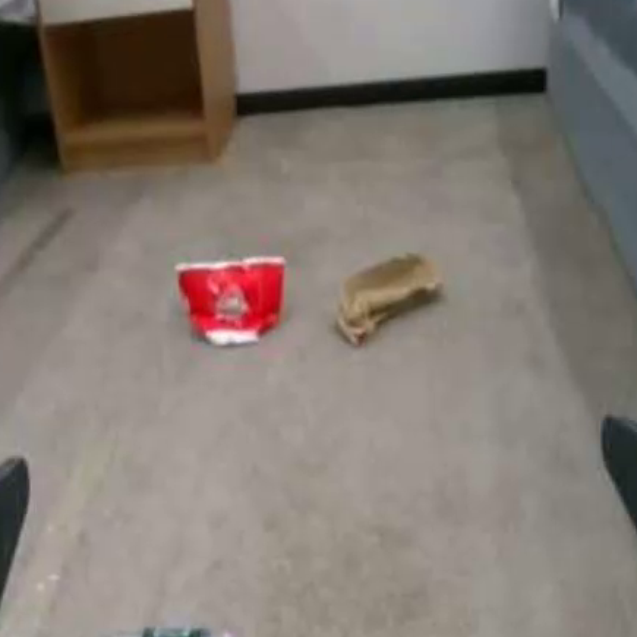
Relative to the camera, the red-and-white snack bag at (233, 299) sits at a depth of 111 cm.
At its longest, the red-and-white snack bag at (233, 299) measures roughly 15 cm.
